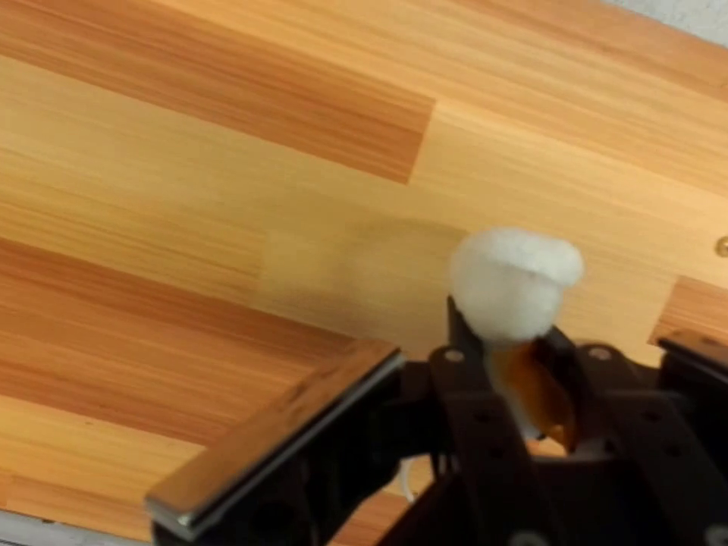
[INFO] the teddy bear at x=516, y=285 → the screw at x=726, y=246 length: 12.8 centimeters
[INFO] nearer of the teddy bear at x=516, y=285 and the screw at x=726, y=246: the teddy bear
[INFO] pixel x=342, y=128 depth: 21.3 centimeters
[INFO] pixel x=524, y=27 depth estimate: 20.0 centimeters
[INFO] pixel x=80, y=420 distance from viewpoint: 25.1 centimeters
